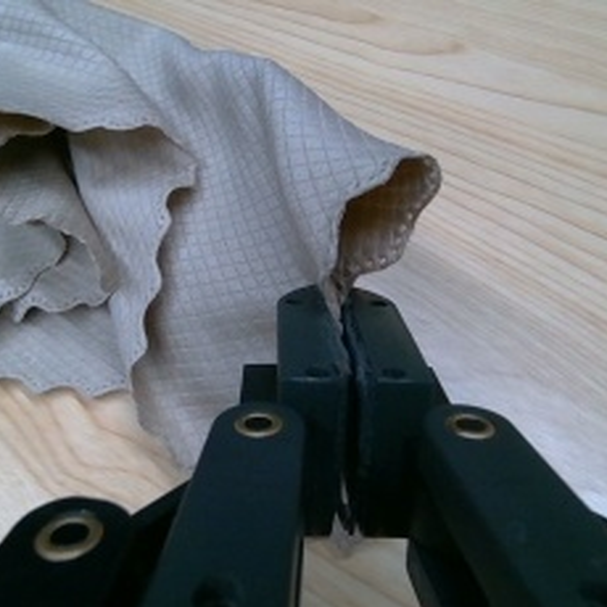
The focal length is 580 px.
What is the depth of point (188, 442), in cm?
10.9
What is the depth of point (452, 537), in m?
0.061
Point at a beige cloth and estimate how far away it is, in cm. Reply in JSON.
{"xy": [135, 186], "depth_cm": 11.6}
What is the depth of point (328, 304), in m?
0.095
